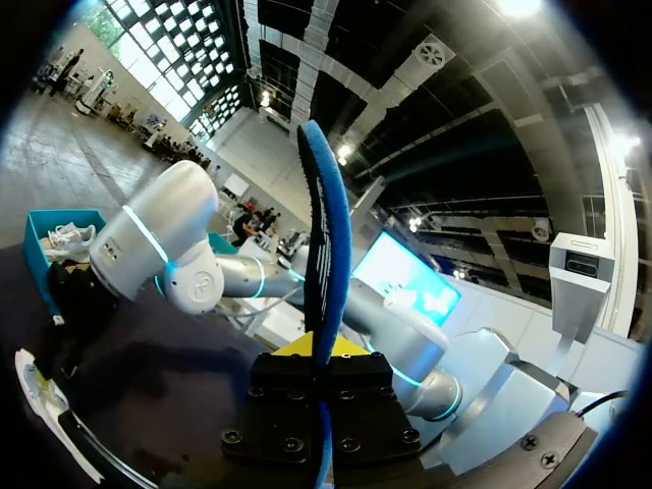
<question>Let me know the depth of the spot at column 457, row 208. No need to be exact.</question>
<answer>5.74 meters.</answer>
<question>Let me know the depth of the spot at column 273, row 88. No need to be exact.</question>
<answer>6.37 meters.</answer>
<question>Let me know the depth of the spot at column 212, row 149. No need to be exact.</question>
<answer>7.40 meters.</answer>
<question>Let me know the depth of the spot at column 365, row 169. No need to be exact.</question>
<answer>7.74 meters.</answer>
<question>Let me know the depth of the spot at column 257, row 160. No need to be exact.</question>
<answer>7.66 meters.</answer>
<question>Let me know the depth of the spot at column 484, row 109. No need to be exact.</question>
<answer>2.78 meters.</answer>
